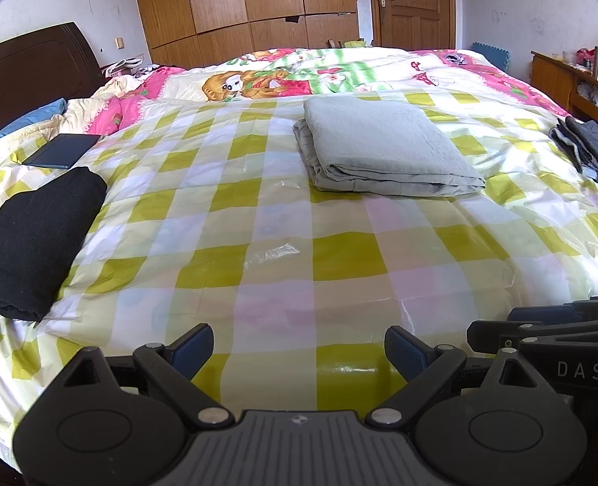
Prompt: Which has more distance from the camera: the point at column 105, row 114 or the point at column 241, row 32?
Response: point at column 241, row 32

Prompt: Please determine whether the point at column 336, row 23 is closer to the camera than the point at column 389, row 217. (yes/no)
Response: No

Prompt: Between the point at column 336, row 23 and the point at column 241, row 32, how far is it, in m?
Response: 0.728

Prompt: How far is the point at column 232, row 178 from me, looking through this camera, in m?
Response: 0.351

Prompt: How far is the point at column 311, row 171 from where the picture was taken, in m?
Response: 0.336

Prompt: The point at column 232, row 178 to the point at column 530, row 265, how far, in m?
Response: 0.333

Prompt: Tell me the distance from the camera to the point at column 530, row 265. In m, please.
Response: 0.191

